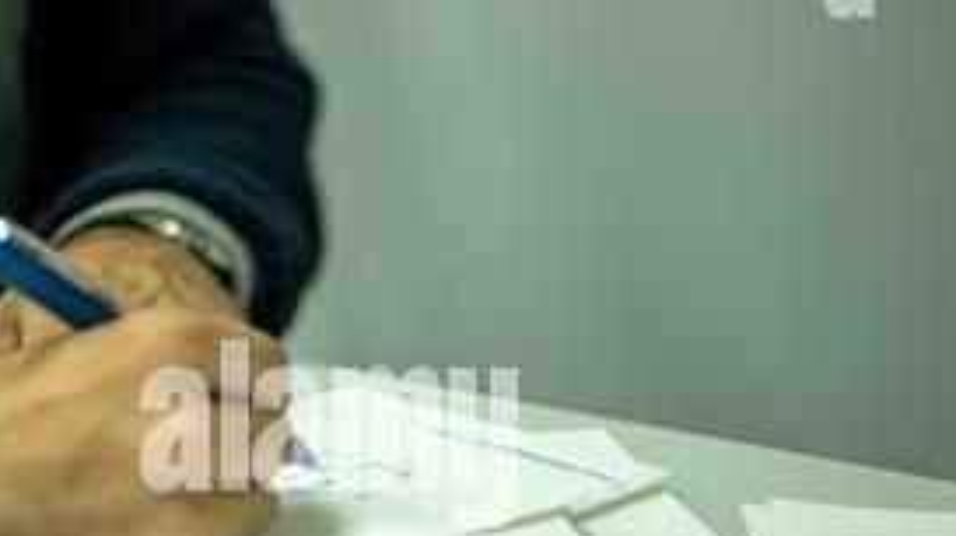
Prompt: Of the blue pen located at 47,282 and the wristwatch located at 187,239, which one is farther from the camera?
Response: The wristwatch.

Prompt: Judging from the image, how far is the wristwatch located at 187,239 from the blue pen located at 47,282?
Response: 5.3 inches.

